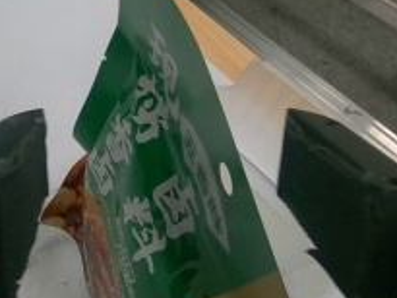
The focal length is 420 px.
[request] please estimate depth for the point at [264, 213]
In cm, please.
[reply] 34 cm or so.
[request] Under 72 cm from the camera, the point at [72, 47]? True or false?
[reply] true
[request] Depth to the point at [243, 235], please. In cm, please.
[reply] Approximately 11 cm.
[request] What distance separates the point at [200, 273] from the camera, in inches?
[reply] That's 5 in.
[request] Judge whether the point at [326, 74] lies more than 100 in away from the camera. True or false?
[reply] false
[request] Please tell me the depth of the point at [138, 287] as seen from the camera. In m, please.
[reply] 0.17 m from the camera.
